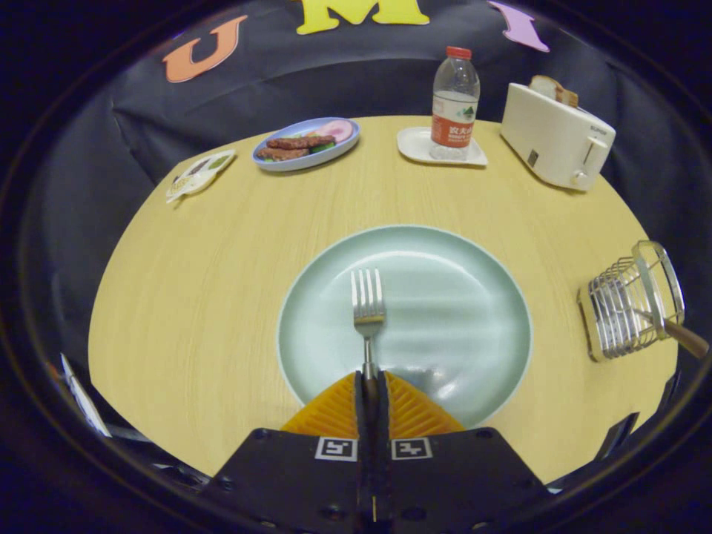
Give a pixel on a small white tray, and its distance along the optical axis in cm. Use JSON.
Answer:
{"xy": [417, 145], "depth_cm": 35.3}

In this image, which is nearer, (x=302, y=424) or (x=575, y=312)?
(x=302, y=424)

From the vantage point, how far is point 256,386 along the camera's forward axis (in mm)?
175

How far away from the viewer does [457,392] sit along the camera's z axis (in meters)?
0.15

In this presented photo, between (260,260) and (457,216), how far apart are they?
0.768ft

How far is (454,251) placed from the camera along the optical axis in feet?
0.68

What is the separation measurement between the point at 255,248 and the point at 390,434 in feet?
0.87

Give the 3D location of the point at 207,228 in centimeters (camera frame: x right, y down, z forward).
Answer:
(-23.4, -6.9, 31.7)

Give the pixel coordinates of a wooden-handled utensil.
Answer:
(684, 338)

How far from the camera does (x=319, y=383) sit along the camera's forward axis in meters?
0.17

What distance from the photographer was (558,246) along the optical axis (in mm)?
210

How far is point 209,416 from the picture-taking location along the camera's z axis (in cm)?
15.6

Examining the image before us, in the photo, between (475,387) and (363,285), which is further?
(363,285)

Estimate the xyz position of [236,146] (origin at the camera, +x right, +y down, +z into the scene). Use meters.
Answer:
(-0.334, -0.375, 0.508)

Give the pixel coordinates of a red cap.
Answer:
(459, 53)

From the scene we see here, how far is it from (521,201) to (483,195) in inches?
2.32

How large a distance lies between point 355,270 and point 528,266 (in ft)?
0.60

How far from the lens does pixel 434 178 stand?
30.5cm

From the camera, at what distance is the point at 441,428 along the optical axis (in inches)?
2.70

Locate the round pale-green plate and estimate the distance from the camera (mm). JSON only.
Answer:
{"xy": [486, 297], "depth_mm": 187}

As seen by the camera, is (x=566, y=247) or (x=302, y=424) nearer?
(x=302, y=424)

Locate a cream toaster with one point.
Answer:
(558, 137)

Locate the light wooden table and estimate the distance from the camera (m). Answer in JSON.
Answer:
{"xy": [205, 297], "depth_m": 0.241}
